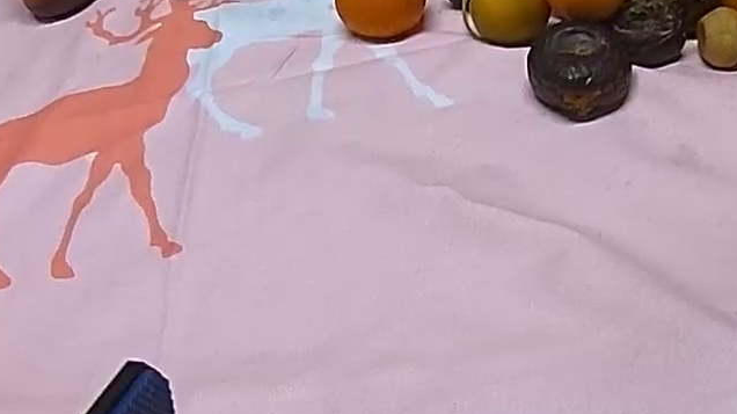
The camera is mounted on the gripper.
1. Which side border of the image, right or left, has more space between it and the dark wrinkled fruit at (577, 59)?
Left.
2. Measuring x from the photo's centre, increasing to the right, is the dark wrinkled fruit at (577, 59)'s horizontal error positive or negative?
Positive.
